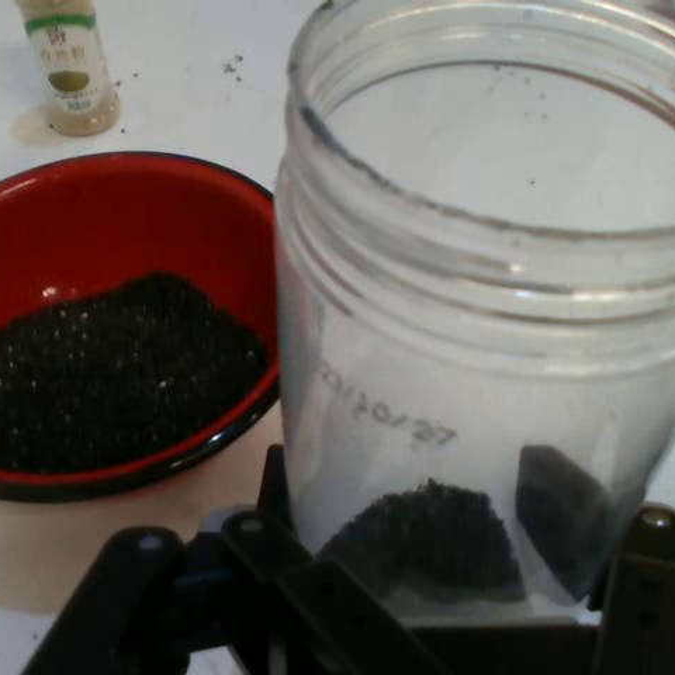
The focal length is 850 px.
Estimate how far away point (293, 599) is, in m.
0.11
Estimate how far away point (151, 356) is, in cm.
30.3
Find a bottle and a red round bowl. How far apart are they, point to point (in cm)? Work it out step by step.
Bottle: pixel (62, 28), depth ≈ 40.3 cm
Red round bowl: pixel (65, 231), depth ≈ 34.6 cm
Difference in the image plane ≈ 10.3 cm
Depth difference = 40.3 - 34.6 = 5.7 cm
Straight-line distance = sqrt(difference in the image plane^2 + depth difference^2) = sqrt(10.3^2 + 5.7^2) = 11.8 cm
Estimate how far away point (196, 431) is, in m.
0.28
